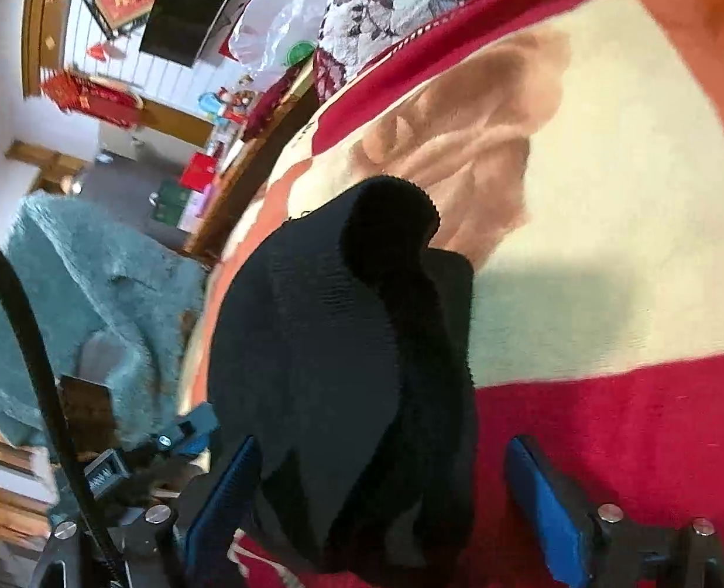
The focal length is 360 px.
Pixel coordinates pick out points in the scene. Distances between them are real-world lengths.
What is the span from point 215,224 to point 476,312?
4.308 ft

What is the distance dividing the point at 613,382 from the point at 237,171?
1.066 meters

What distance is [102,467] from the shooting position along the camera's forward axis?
0.505ft

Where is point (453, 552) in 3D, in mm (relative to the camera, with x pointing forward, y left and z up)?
(96, -31, -87)

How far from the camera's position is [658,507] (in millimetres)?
60

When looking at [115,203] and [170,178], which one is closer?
[115,203]

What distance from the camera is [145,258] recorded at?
21.34 inches

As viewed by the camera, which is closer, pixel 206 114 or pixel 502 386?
pixel 502 386

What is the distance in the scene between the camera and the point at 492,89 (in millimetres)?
172

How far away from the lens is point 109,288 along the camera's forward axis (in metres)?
0.518

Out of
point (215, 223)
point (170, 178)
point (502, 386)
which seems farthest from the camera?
point (170, 178)

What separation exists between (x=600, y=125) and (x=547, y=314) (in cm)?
8.9

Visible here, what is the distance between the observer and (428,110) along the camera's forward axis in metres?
0.206

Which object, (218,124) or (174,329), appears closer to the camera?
(174,329)

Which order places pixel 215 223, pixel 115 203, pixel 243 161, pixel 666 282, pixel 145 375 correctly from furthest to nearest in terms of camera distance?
pixel 115 203 → pixel 215 223 → pixel 243 161 → pixel 145 375 → pixel 666 282

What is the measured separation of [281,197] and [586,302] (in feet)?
1.005

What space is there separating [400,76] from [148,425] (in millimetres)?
603

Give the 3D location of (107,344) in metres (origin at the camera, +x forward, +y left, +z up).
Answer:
(0.561, 0.488, -0.078)

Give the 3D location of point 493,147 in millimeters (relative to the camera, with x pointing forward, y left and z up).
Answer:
(161, -64, 75)

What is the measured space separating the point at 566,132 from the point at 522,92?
4.5cm

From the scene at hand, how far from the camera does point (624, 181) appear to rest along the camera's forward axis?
0.104 meters

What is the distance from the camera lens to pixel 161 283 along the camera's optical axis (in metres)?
0.547

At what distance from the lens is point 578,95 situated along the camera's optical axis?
0.129 m
